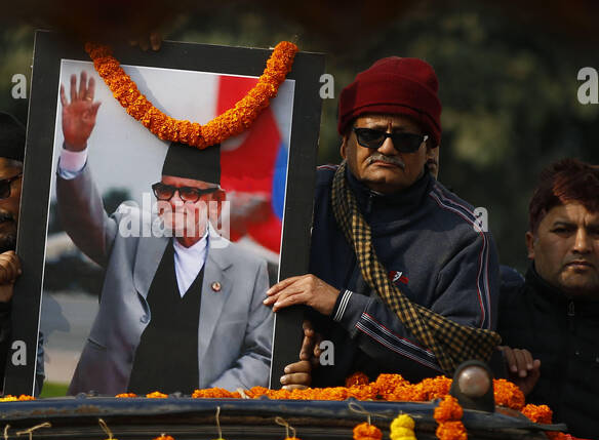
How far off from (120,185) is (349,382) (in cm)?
83

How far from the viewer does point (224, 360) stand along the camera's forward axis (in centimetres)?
504

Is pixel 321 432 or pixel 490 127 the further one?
pixel 490 127

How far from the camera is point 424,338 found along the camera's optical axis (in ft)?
16.2

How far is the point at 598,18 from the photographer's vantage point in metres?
15.7

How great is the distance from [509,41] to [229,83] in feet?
35.1

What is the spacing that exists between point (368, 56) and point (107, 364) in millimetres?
10212

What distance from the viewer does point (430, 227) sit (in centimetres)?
531

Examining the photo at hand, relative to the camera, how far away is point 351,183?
5.38 meters

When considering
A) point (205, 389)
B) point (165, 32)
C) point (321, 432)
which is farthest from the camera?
point (165, 32)

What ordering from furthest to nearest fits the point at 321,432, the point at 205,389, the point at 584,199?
the point at 584,199 > the point at 205,389 > the point at 321,432

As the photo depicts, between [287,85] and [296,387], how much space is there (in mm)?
923

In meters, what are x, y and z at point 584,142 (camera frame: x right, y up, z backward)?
(2.44, 0.67, -16.32)

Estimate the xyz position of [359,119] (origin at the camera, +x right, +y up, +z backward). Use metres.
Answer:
(0.17, 0.28, -5.33)

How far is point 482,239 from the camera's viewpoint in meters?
5.29

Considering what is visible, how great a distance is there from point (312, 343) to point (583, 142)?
11.5m

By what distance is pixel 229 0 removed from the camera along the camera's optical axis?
14.9 meters

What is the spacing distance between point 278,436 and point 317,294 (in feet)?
3.72

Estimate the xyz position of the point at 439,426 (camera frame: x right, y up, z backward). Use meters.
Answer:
(0.30, -0.44, -4.05)

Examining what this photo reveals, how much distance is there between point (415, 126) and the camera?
17.4 feet

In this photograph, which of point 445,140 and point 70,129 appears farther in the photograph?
point 445,140

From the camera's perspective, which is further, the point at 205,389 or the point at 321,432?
the point at 205,389

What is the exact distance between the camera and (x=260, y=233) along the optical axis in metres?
5.17
